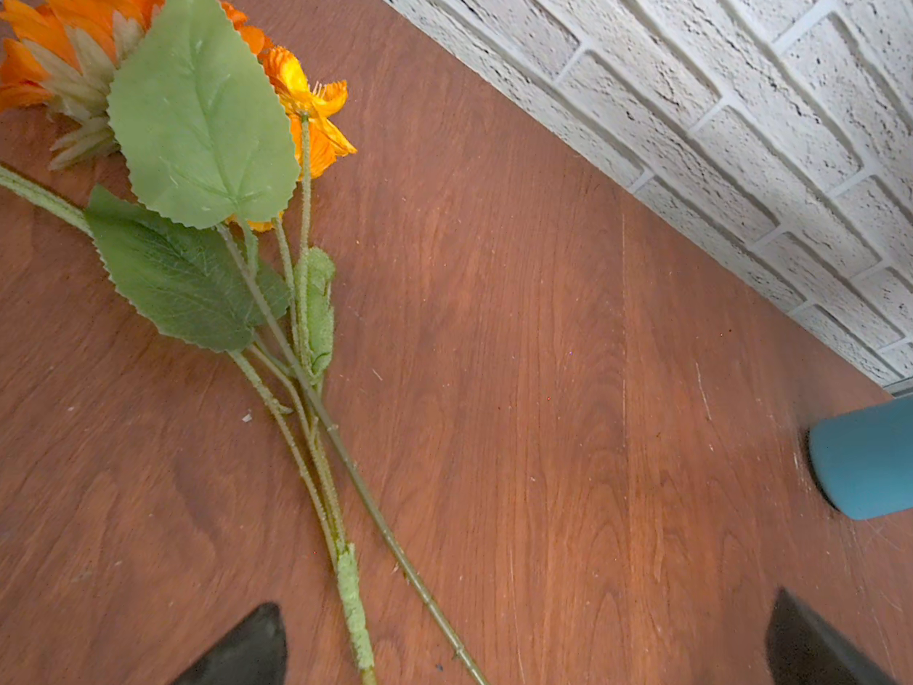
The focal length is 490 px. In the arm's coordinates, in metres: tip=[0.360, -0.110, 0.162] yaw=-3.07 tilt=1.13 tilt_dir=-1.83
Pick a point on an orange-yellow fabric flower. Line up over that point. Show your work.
Orange-yellow fabric flower: pixel (70, 46)
Where the gripper would land: (311, 651)
Error right in the image: about -0.141 m
Error up in the image: about 0.177 m
Image right, in the arm's axes = (cos(yaw), sin(yaw)) = (cos(-3.07), sin(-3.07)) = (-0.997, -0.072)
Image up, in the arm's axes = (-sin(yaw), cos(yaw)) = (0.072, -0.997)
Move = error right * image right + error up * image up = -0.141 * (-0.997, -0.072) + 0.177 * (0.072, -0.997) = (0.153, -0.166) m
Target = tip + move = (0.360, -0.110) + (0.153, -0.166) = (0.513, -0.276) m
Distance to move = sqrt(0.153^2 + (-0.166)^2) = 0.226 m
Already lined up (within 0.02 m)? 0.226 >= 0.02, so no
